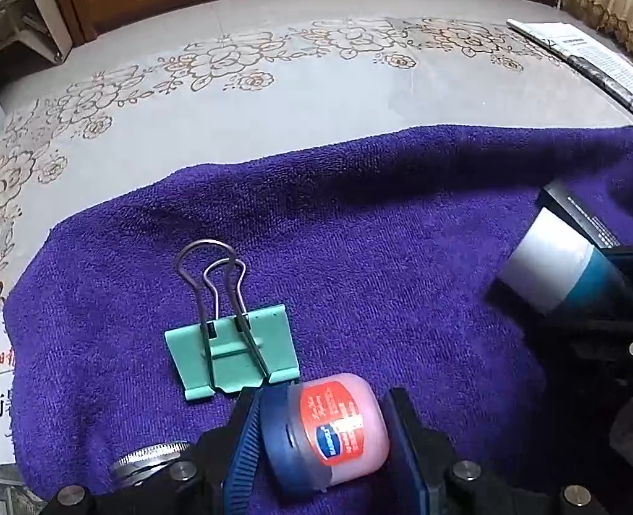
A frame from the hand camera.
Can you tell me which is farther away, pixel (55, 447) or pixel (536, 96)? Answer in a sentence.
Seen from the camera, of pixel (55, 447) and pixel (536, 96) the further one is pixel (536, 96).
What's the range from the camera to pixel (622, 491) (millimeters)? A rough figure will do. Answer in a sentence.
Pixel (622, 491) appears at a camera distance of 94 mm.
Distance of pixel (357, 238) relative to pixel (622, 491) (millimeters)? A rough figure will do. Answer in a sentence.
As the crow flies, pixel (622, 491) to pixel (357, 238) is 160 mm.
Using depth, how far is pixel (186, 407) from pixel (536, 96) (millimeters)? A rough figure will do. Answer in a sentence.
distance from pixel (186, 407) to pixel (536, 96) is roughly 316 mm
